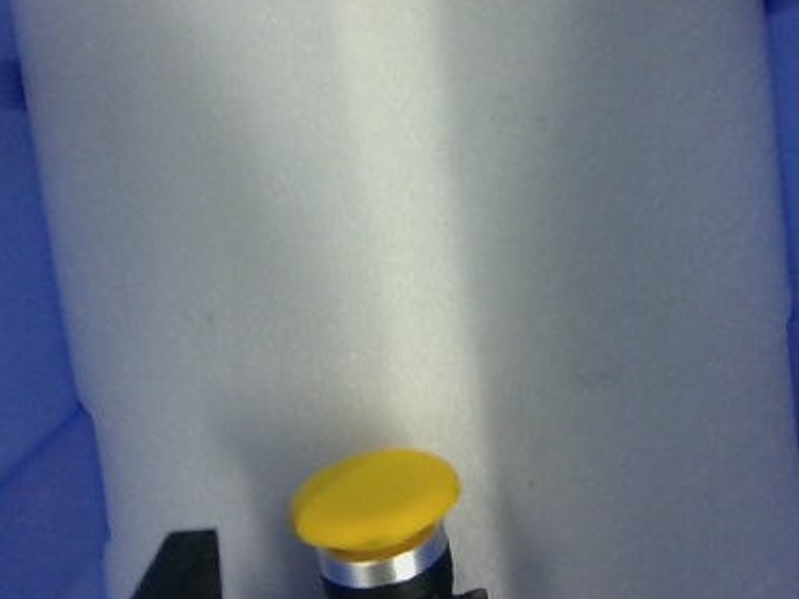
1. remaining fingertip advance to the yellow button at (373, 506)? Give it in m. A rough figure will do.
0.05 m
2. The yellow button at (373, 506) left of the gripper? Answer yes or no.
Yes
